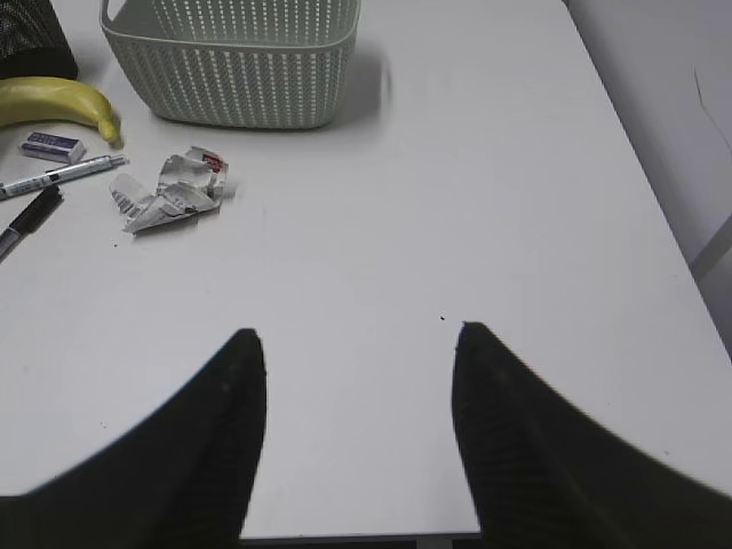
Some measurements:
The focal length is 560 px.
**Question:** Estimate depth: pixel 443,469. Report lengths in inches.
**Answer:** 12.8 inches

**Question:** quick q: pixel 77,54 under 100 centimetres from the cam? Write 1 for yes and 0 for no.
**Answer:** 1

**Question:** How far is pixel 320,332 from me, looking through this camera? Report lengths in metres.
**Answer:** 0.377 metres

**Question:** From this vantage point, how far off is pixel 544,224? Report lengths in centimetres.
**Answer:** 44.0 centimetres

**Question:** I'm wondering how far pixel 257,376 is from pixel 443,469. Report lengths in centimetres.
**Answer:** 24.7 centimetres

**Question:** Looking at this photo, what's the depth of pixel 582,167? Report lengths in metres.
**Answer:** 0.481 metres

